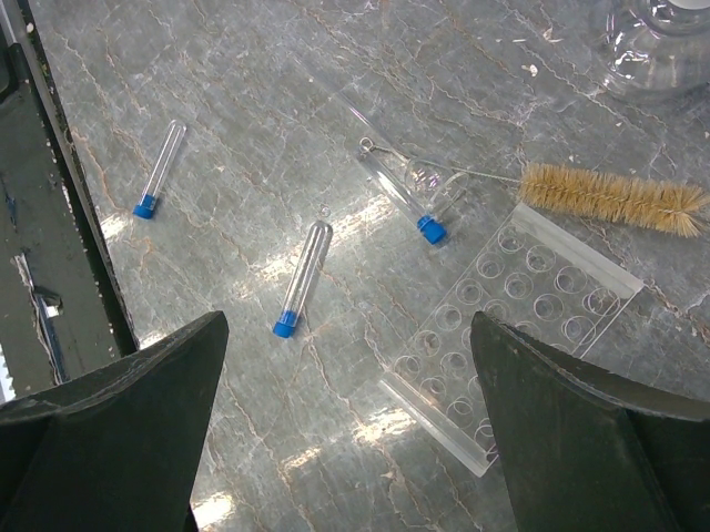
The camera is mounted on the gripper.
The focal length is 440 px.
What distance separates the point at column 598, row 29 from the camera? Report lengths in inches. Answer in a sentence.
Answer: The distance from the camera to the point at column 598, row 29 comes out to 10.6 inches.
Is the point at column 631, row 468 more in the foreground than the point at column 416, row 400? True or false?
Answer: true
Tell me the distance from the viewpoint to the point at column 609, row 248. Report lengths in inches. Answer in a sentence.
Answer: The point at column 609, row 248 has a depth from the camera of 10.0 inches.
Report the depth value at the point at column 209, row 358. Report lengths in inches. Answer in a sentence.
Answer: In camera coordinates, the point at column 209, row 358 has a depth of 5.3 inches.
Need depth of the point at column 21, row 351 from the camera. Report lengths in inches. Answer in a sentence.
Answer: The distance from the camera to the point at column 21, row 351 comes out to 14.7 inches.
What depth would a depth sensor at the camera report for the point at column 266, row 130? Report lengths in inches. Answer in a sentence.
Answer: Relative to the camera, the point at column 266, row 130 sits at a depth of 13.0 inches.
Measure the straight-line distance from the point at column 209, row 358 to the point at column 631, row 468. Report lengths in inches. Reply in plain English.
Answer: Straight-line distance, the point at column 209, row 358 to the point at column 631, row 468: 4.4 inches.
